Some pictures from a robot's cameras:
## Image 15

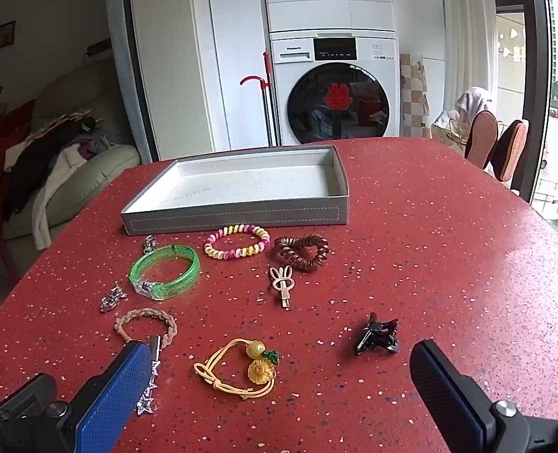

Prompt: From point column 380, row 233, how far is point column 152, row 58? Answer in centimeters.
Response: roughly 118.4 cm

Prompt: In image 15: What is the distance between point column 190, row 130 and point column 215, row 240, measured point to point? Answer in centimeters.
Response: Roughly 100.7 cm.

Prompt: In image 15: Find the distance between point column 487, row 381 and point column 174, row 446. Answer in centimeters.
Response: They're about 21.6 cm apart.

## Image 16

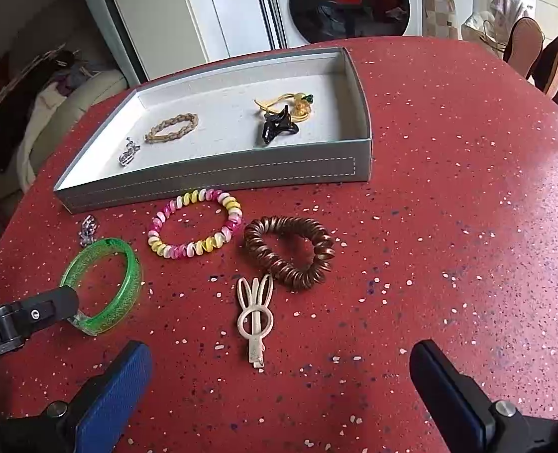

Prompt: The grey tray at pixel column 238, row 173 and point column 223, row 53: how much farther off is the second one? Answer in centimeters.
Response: 94.9 cm.

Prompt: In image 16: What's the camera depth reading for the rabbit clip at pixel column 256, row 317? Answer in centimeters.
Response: It's roughly 15.7 cm from the lens.

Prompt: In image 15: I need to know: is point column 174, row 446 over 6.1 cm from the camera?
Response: Yes.

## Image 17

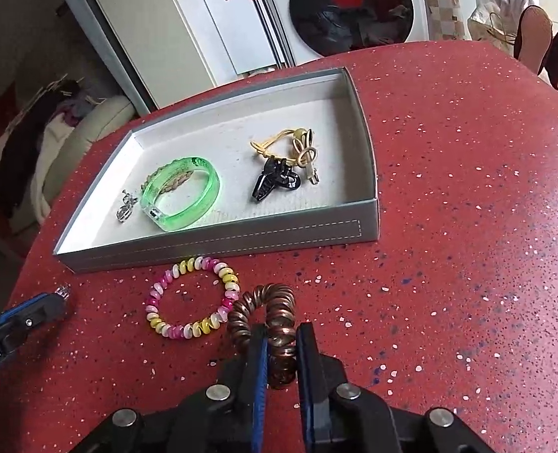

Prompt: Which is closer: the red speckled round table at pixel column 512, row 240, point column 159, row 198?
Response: The red speckled round table at pixel column 512, row 240 sits closer.

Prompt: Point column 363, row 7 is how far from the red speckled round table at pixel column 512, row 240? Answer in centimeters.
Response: It comes to 120.3 cm.

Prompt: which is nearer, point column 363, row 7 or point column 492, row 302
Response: Pretty sure it's point column 492, row 302.

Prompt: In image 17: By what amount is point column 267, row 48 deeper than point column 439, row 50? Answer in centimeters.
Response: That's about 81.5 cm.

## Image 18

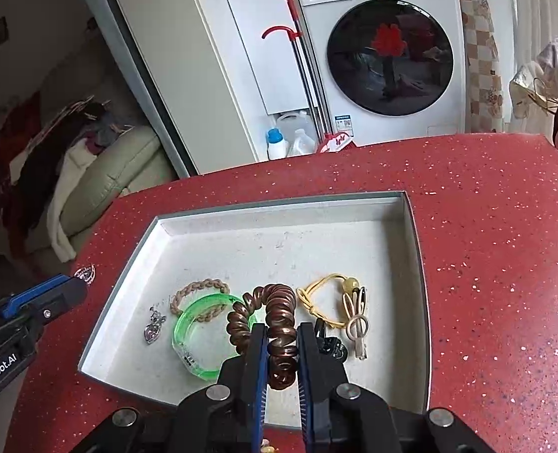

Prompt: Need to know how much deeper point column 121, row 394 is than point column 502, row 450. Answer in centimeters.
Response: Just about 11.1 cm.

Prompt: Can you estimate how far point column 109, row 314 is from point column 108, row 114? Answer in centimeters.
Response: My estimate is 116.7 cm.

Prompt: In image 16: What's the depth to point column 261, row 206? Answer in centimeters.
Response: Depth: 21.5 cm.

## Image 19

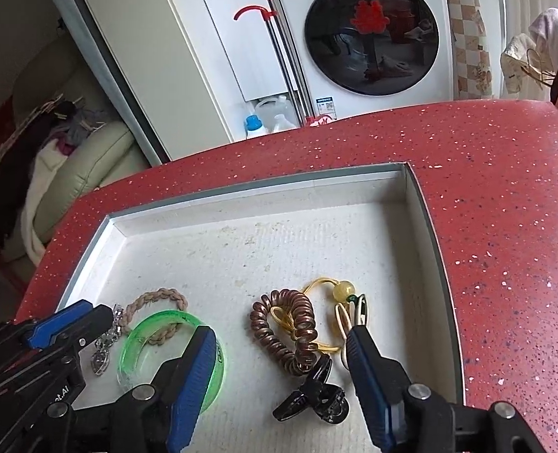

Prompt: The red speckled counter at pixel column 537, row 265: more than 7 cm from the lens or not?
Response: Yes.

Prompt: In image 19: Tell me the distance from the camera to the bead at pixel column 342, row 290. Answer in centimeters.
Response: The depth is 17.5 cm.

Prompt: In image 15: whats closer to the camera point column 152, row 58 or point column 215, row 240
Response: point column 215, row 240

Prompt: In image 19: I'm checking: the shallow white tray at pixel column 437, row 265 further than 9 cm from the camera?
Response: Yes.

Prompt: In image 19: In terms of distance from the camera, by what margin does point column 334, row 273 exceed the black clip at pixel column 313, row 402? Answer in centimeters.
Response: by 6.9 cm

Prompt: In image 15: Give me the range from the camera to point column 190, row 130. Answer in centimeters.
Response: Around 120.9 cm.

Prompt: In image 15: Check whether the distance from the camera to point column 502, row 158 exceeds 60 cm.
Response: Yes.

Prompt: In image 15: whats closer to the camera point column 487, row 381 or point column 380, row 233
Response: Going with point column 487, row 381.

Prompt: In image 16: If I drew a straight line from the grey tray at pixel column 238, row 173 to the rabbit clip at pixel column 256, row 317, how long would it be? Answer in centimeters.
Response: About 10.6 cm apart.

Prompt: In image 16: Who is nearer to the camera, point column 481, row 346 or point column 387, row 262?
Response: That would be point column 481, row 346.

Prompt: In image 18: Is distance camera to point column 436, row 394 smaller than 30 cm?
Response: Yes.

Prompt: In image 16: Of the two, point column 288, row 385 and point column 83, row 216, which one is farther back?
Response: Point column 83, row 216 is the farther one.

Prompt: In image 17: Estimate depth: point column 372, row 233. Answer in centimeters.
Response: 17.9 cm.

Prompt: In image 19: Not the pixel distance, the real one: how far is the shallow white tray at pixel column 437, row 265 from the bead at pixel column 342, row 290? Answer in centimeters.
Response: Just about 5.7 cm.

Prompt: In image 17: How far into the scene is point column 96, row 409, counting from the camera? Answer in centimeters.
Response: Depth: 16.1 cm.

